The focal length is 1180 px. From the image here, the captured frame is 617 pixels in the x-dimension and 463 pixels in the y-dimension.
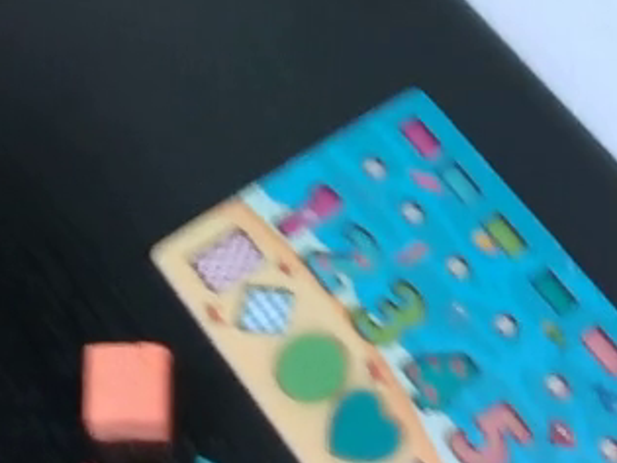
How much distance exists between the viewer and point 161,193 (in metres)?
0.624

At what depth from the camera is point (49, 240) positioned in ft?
1.997

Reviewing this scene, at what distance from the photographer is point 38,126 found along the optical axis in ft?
2.091

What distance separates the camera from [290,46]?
0.669 meters

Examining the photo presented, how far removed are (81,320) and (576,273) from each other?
255mm

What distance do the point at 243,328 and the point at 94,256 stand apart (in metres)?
0.086

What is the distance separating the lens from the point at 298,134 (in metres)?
0.645

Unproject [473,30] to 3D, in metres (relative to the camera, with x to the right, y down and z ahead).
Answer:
(0.095, -0.117, 0.682)

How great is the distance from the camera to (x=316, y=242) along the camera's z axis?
0.613 meters

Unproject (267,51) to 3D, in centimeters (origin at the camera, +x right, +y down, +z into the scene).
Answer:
(-2.3, -10.2, 66.6)

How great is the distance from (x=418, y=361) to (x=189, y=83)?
7.91 inches

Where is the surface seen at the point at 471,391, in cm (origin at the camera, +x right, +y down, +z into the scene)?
(8.0, 7.9, 58.6)

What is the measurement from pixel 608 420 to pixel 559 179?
135 millimetres

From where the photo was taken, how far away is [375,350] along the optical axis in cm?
59.2

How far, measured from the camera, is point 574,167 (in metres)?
0.649

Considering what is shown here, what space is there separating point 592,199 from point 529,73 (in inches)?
3.35

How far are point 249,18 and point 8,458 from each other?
0.277 meters

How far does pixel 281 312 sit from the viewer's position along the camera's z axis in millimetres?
596
